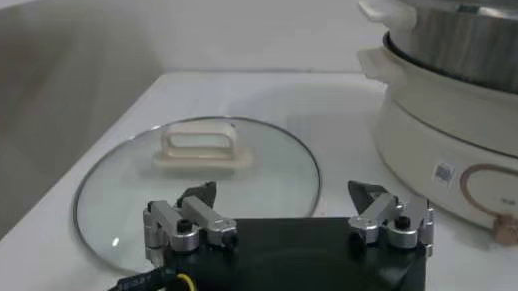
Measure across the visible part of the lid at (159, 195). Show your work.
Real size ~ 28.4 cm
Opposite edges: (75, 224), (306, 147)
Apparent size = sqrt((306 - 75)**2 + (224 - 147)**2) = 243 px
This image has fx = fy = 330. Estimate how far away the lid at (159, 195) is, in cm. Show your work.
Depth = focal length * real size / apparent size = 330 * 28.4 / 243 = 38.6 cm
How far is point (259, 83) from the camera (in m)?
0.662
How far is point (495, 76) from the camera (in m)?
0.256
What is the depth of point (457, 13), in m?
0.266
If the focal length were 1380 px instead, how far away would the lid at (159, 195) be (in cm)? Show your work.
Depth = focal length * real size / apparent size = 1380 * 28.4 / 243 = 161.3 cm
